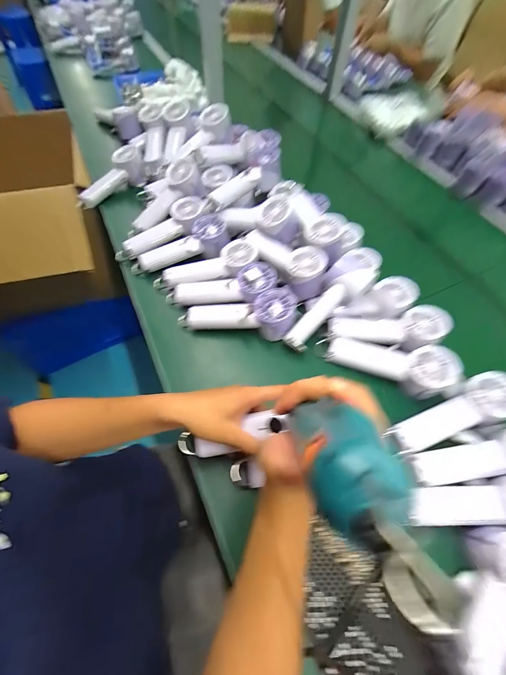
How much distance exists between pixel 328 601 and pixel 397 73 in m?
1.60

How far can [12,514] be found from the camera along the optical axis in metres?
0.28

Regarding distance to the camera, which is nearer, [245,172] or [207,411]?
[207,411]

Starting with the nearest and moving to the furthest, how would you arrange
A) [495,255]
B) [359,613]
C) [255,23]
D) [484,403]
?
[359,613] < [484,403] < [495,255] < [255,23]

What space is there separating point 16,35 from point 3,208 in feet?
7.07

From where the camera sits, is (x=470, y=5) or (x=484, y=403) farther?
(x=470, y=5)

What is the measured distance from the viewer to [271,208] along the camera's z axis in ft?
1.74

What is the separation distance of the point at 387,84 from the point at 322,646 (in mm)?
1511

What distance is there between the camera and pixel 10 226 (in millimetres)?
629

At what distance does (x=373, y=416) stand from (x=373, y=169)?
1179mm

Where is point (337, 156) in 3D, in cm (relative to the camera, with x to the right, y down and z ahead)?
(39.6, -85.2, 136.7)

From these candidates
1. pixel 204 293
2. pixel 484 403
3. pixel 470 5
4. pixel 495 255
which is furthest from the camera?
pixel 470 5

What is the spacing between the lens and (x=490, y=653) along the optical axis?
29.3 cm

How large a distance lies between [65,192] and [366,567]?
34.98 inches

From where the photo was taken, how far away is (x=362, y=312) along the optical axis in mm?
504

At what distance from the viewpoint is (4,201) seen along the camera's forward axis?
631 mm

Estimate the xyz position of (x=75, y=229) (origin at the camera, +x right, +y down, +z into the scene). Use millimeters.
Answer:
(-415, -252, 680)

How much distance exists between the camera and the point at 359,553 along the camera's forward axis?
0.34 m

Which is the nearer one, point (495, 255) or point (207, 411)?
point (207, 411)

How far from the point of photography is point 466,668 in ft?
0.96

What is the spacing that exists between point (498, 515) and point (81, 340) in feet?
4.57

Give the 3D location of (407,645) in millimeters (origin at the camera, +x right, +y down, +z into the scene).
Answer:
(161, 320, 302)

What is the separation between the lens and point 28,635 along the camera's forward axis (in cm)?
23.3
